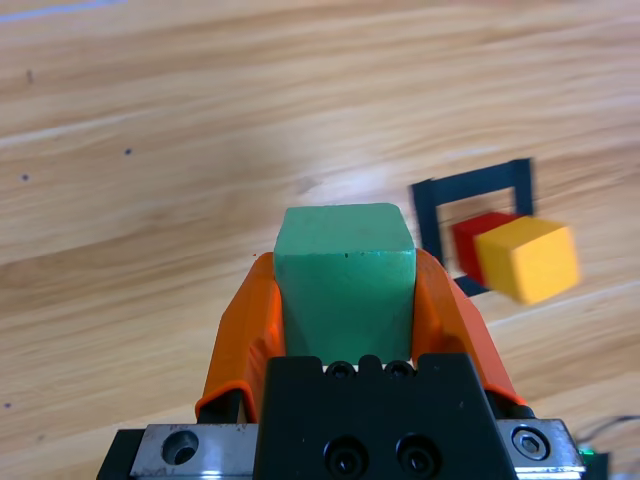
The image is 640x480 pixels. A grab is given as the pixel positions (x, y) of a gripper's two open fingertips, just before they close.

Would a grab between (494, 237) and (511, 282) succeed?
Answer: No

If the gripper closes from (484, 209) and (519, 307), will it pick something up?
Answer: Yes

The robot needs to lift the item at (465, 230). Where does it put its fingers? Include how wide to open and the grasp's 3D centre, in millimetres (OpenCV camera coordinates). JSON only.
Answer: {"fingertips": [[456, 272], [572, 236]], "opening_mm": 87, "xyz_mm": [134, 7, 266]}

